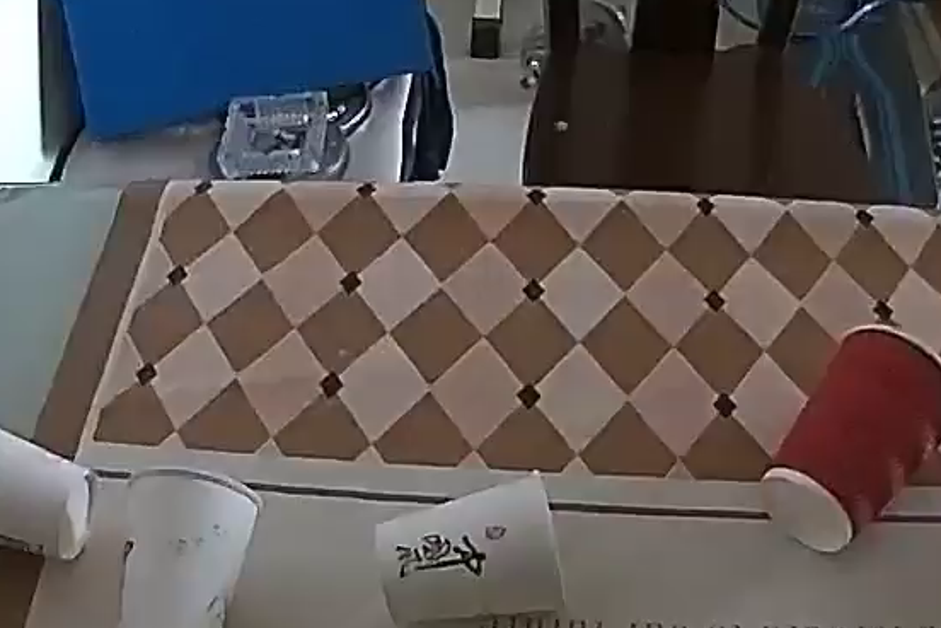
Query: A tight bounding box around the red cup at x=866, y=437 must grow to also include the white printed cup at x=474, y=553. Which side edge has to be pushed outward, the right or left one?
Result: Left.
Query: If the red cup at x=866, y=437 were pushed sideways until it fit snugly against the white printed cup at x=474, y=553, which way would it travel in the photo, left or right?
Result: Left.
